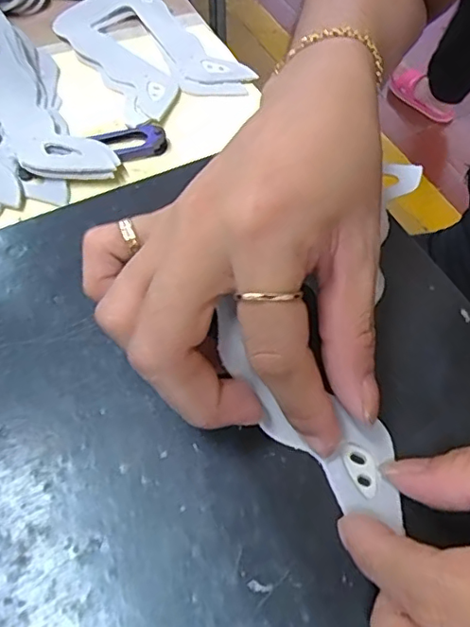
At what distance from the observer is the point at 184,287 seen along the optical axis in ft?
0.55

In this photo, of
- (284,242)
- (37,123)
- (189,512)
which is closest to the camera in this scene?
(284,242)

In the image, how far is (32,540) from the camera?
0.615ft

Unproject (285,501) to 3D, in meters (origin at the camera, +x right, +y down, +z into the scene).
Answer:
(0.017, 0.059, 0.189)

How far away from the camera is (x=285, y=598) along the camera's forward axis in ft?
0.58

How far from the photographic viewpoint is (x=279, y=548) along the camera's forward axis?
0.18 meters

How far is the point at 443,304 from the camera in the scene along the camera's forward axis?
0.731 feet

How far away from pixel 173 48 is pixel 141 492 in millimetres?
265

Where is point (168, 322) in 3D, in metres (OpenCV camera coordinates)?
(-0.018, 0.001, 0.163)

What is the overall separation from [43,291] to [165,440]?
7.9 cm

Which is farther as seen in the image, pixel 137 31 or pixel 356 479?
pixel 137 31

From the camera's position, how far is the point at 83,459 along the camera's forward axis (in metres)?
0.20

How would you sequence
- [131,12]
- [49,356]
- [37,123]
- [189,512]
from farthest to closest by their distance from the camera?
[131,12] > [37,123] > [49,356] > [189,512]

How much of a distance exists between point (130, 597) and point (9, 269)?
0.13m

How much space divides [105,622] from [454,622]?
0.318ft

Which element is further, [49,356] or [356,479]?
[49,356]

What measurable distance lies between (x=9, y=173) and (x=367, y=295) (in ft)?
0.65

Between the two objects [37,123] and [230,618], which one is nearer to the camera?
[230,618]

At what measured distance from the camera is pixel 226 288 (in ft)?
0.57

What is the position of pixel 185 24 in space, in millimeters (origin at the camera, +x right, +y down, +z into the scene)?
(-34, -204, 370)

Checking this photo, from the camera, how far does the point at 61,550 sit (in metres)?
0.18

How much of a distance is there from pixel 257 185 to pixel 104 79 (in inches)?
8.74

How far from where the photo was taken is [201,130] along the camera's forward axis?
33.9cm
